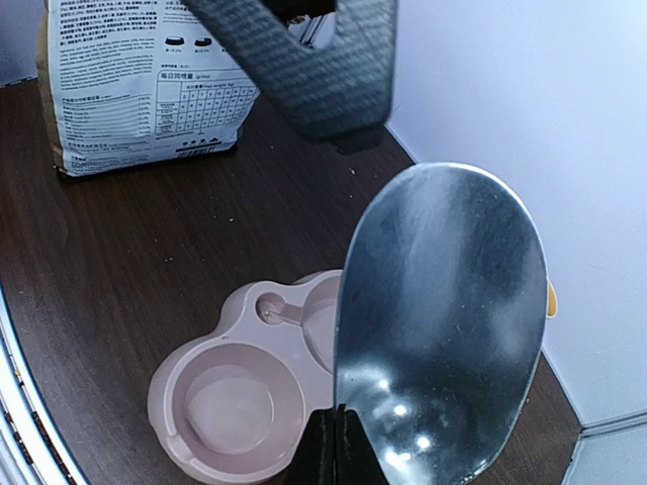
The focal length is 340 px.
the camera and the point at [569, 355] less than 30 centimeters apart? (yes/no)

No.

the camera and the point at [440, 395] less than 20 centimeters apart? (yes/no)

Yes.

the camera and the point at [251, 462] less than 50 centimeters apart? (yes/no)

Yes.

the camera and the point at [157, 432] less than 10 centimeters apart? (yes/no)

No.

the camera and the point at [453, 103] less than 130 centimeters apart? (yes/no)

Yes.

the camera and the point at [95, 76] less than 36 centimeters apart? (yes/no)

Yes.

